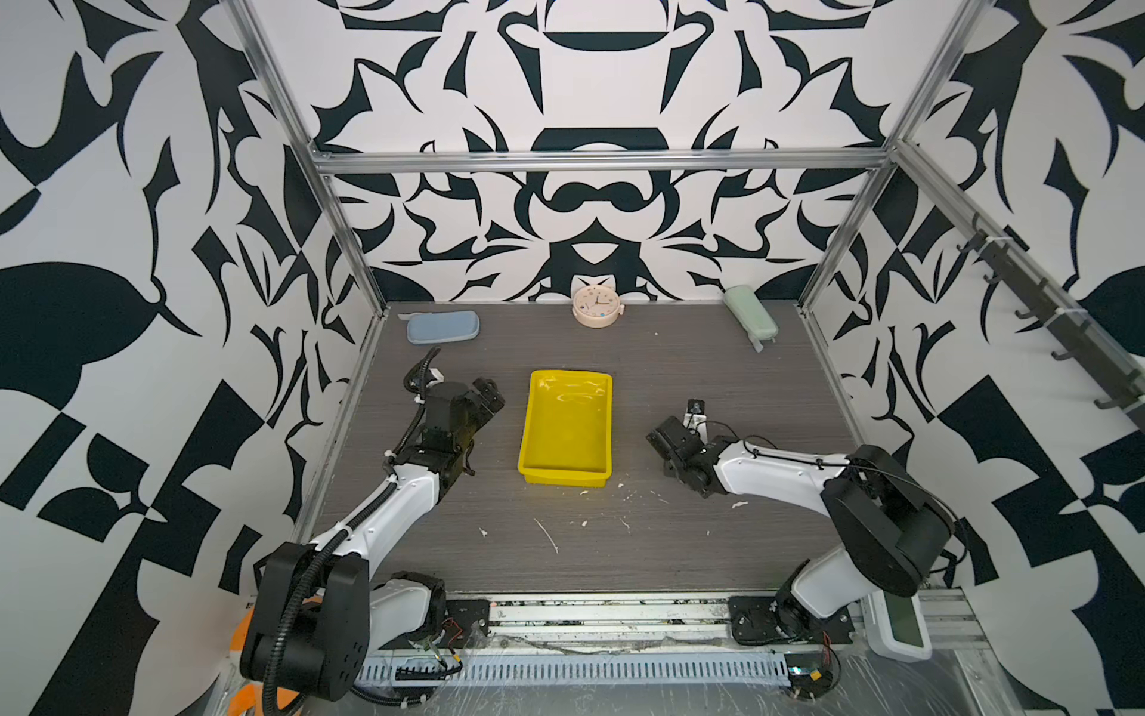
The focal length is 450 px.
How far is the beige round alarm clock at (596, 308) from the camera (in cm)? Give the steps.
Real size ≈ 13.0 cm
Opposite edges: (580, 291), (613, 325)
Size in the image = √((613 − 580)² + (325 − 291)²) = 47 px
Distance from the camera = focal length × real size ÷ size in the image = 450 × 13.0 ÷ 47 = 124.5 cm
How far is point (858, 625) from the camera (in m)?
0.75
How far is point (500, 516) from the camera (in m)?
0.88
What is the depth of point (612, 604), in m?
0.79
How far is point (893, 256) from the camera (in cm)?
95.5
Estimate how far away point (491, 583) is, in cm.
80.3
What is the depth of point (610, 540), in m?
0.85
